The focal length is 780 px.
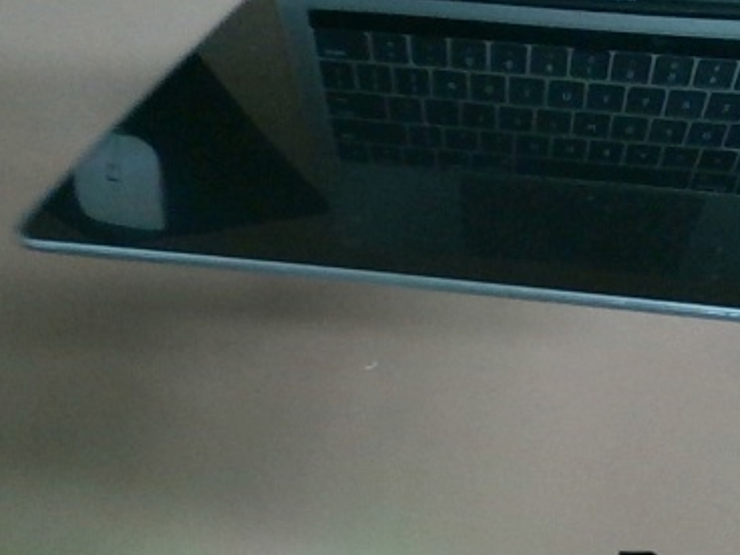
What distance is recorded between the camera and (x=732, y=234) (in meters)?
0.187

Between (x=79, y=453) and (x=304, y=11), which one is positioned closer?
(x=304, y=11)

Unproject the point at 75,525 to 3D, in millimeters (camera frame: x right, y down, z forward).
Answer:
(-193, 164, 532)

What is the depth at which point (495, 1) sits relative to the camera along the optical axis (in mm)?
326

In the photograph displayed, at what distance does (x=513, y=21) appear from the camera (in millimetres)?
309

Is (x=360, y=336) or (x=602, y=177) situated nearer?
(x=602, y=177)

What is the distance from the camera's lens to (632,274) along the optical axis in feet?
0.581

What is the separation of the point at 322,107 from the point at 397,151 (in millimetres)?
38

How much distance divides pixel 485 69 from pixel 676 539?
306 mm

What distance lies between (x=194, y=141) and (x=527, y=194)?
10.1 centimetres

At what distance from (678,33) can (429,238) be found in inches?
6.68

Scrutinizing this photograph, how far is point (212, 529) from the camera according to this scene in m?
0.507

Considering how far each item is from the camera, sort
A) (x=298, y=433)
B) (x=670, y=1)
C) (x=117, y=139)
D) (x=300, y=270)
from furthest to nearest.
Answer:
1. (x=298, y=433)
2. (x=670, y=1)
3. (x=117, y=139)
4. (x=300, y=270)

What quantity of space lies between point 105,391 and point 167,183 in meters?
0.293

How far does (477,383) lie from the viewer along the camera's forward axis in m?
0.419

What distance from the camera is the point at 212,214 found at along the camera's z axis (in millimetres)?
207

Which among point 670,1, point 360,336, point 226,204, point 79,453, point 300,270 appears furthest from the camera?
point 79,453

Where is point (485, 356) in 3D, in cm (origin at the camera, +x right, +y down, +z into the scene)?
(6.2, 4.2, 41.1)

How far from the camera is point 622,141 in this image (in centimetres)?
22.9

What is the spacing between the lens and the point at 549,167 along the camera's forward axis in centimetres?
21.9

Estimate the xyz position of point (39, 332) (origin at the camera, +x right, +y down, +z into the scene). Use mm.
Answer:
(-192, 32, 472)

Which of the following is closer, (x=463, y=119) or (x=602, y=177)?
(x=602, y=177)

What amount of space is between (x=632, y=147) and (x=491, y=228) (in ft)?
0.200
